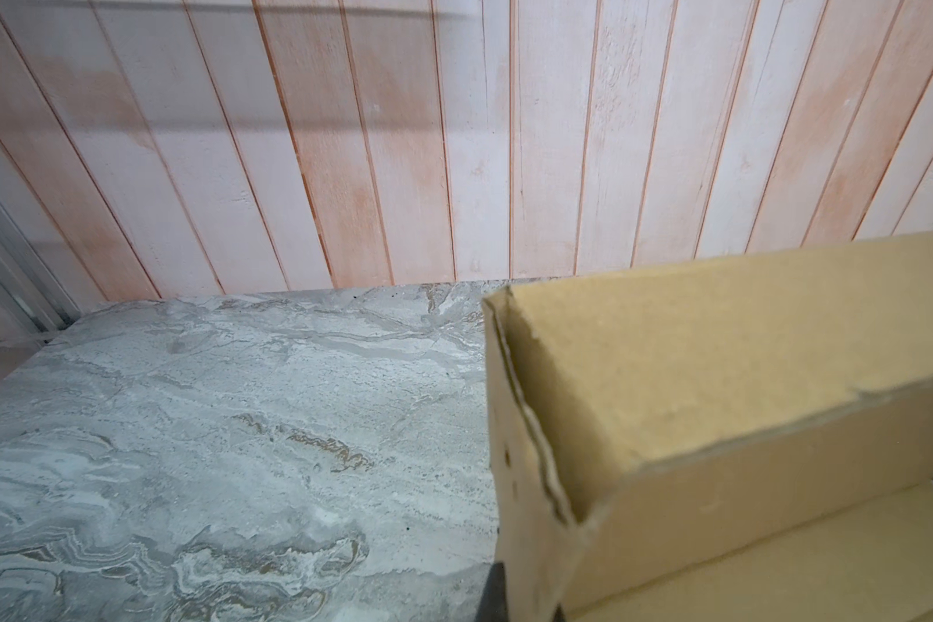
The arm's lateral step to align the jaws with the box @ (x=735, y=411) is 1.4 in right.
